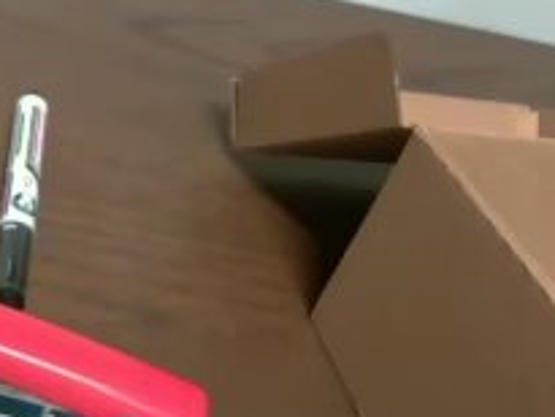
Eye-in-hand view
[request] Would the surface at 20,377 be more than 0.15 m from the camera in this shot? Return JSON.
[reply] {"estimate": true}
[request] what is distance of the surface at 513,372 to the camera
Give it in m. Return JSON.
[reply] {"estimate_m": 0.278}
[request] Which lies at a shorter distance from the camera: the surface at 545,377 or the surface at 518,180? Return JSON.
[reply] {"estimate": "surface at 545,377"}
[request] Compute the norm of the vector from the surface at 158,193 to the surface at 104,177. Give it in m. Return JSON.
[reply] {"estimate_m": 0.026}
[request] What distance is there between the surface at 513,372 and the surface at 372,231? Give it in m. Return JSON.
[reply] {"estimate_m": 0.084}
